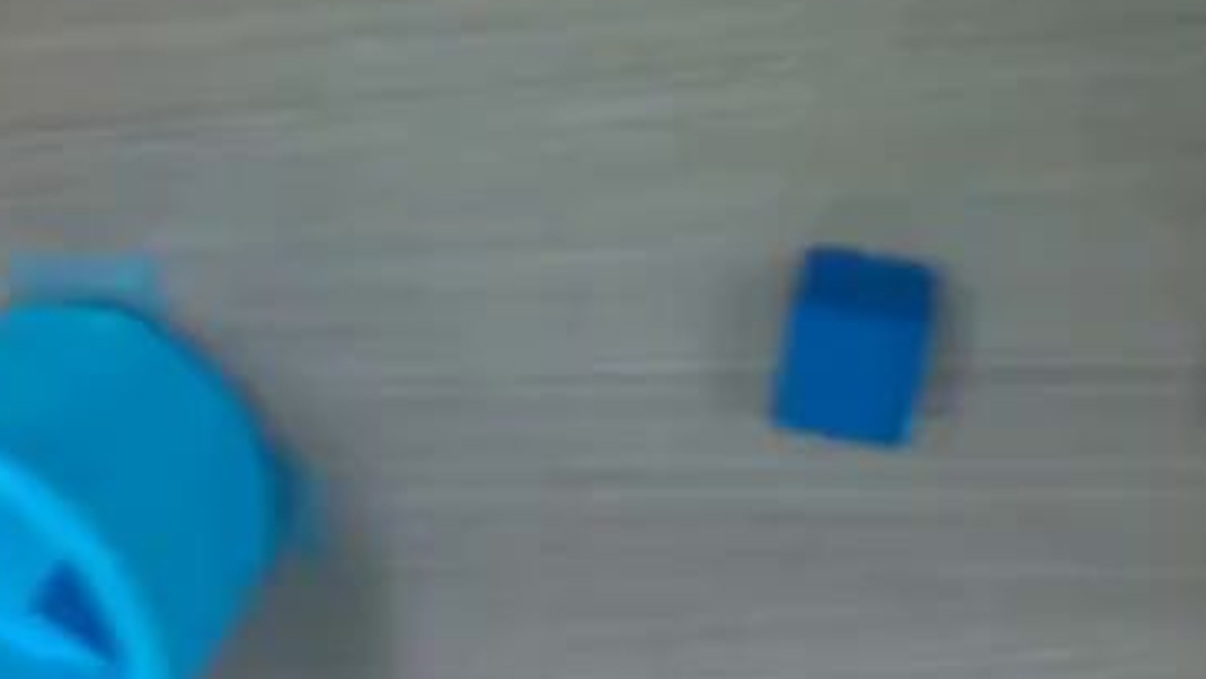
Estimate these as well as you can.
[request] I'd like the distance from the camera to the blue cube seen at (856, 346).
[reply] Close to 0.359 metres.
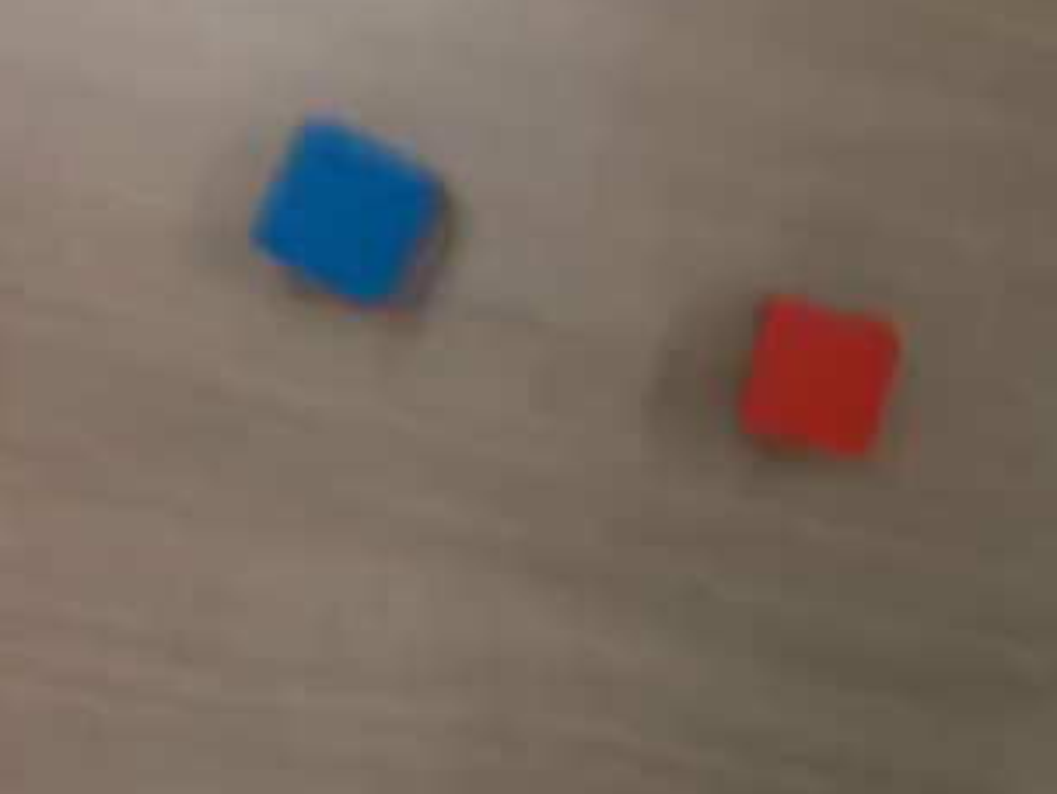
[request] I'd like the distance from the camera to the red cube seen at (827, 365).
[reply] Close to 0.394 metres.
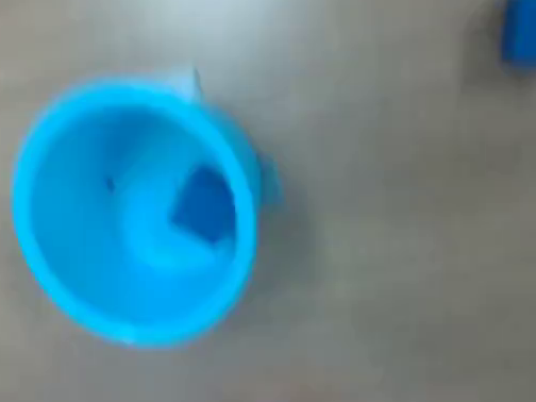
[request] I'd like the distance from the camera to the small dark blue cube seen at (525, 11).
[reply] Close to 0.245 metres.
